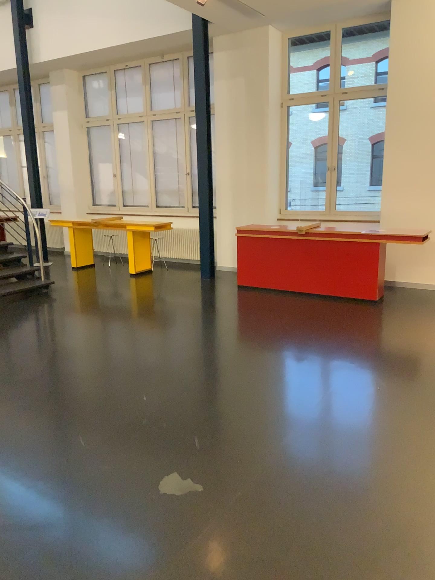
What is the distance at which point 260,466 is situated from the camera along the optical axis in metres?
2.67

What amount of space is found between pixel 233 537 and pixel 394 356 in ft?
8.49

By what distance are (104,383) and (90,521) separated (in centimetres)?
161

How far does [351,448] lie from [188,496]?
101 centimetres

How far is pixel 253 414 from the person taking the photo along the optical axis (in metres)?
3.27

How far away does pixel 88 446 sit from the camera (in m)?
2.89

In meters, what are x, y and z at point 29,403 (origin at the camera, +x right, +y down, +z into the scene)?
(-1.35, 0.86, 3.48)

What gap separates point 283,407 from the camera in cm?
335

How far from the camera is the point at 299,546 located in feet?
6.82

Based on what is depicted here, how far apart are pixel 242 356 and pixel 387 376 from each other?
125 centimetres

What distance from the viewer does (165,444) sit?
2.92m

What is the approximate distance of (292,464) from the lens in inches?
105

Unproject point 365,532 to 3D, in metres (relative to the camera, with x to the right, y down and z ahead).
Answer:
(0.66, 1.12, 2.16)

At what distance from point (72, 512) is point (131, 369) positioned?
5.92 ft

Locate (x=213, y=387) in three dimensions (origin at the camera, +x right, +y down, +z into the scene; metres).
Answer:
(-0.03, 0.80, 3.72)

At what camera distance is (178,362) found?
4.23 meters

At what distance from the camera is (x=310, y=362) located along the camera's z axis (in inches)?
163
